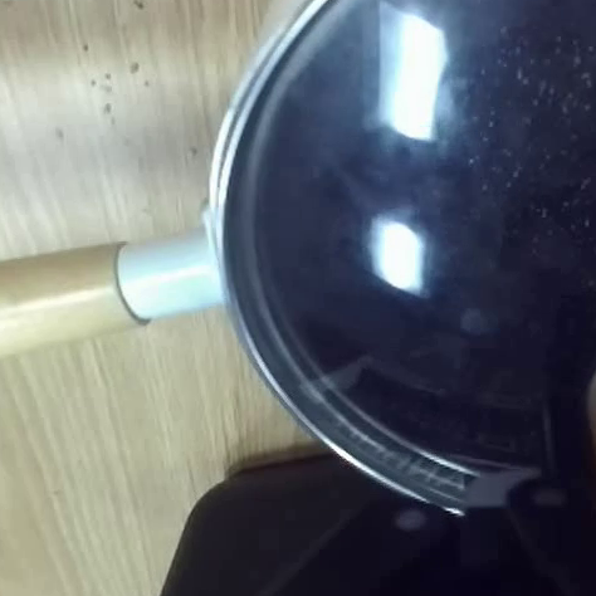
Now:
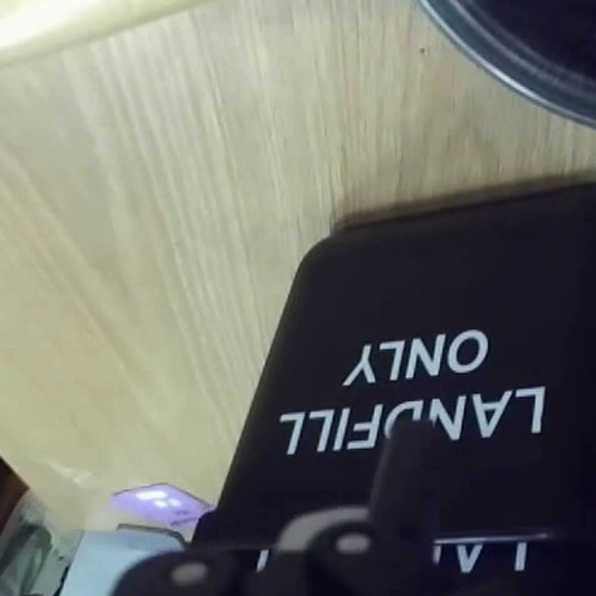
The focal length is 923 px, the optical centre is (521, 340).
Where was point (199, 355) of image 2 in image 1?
out of view
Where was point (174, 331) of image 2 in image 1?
[52, 579]
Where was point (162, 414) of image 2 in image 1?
out of view
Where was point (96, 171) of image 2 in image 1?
out of view
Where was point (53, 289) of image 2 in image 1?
out of view
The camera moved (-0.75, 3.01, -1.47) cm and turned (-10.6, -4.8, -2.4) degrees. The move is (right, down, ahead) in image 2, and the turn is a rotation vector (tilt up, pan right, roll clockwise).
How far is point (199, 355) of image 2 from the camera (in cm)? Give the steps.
In image 1: out of view, so can't triangulate
Estimated depth: about 58.8 cm
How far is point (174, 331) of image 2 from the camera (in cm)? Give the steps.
In image 1: (52, 579)
Lens distortion: small
Without the rotation = (52, 579) rotated by (10.6, 4.8, 2.4) degrees = (151, 381)
Parallax in y = 381 - 331 = 50 px
Pixels from centre = 381 - 340 = 41 px
Depth = (focal length * move down - pixels from centre * move ahead) / parallax = (923 * 3.01 - 41 * (-1.47)) / 50 = (2778.23 - (-60.27)) / 50 = 2838.5 / 50 = 56.8 cm
